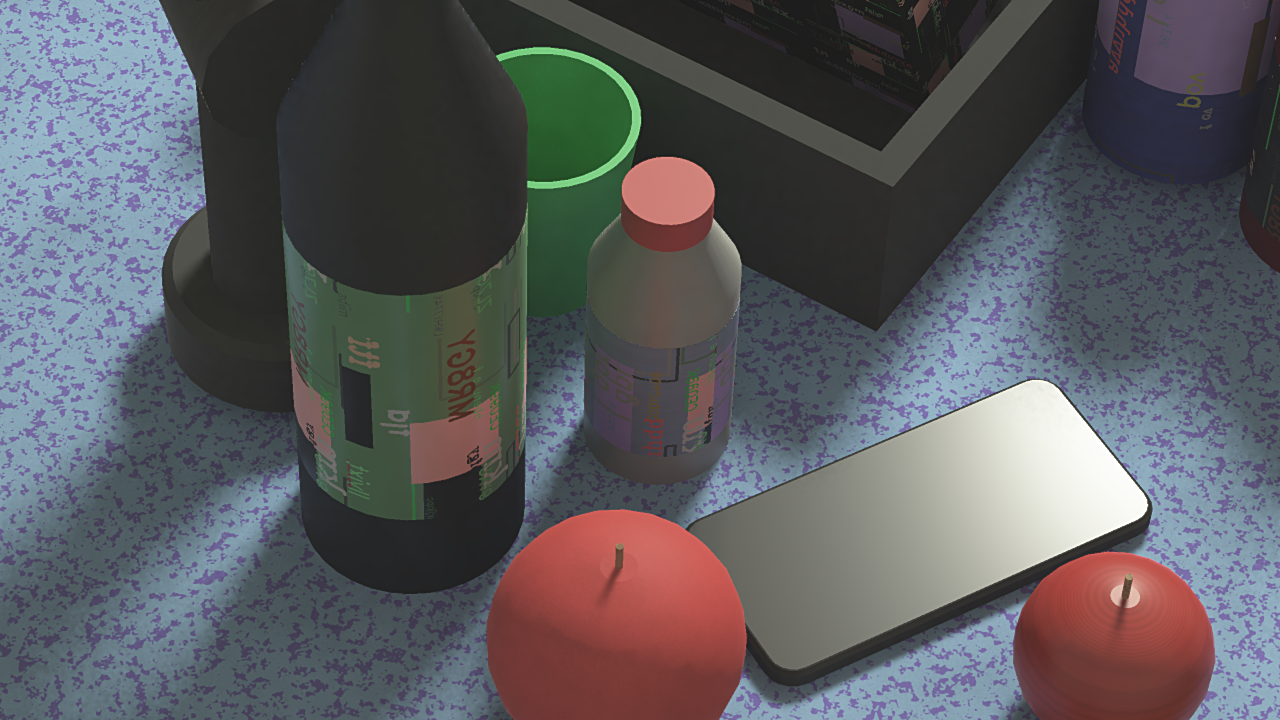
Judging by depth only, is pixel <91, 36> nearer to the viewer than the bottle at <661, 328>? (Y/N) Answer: N
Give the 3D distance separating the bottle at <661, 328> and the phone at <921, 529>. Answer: around 0.12 m
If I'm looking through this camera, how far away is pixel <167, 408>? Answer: around 1.31 m
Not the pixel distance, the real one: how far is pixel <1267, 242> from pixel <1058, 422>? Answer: around 0.12 m
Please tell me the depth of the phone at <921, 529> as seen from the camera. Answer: around 1.28 m
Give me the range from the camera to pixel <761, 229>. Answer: around 1.34 m
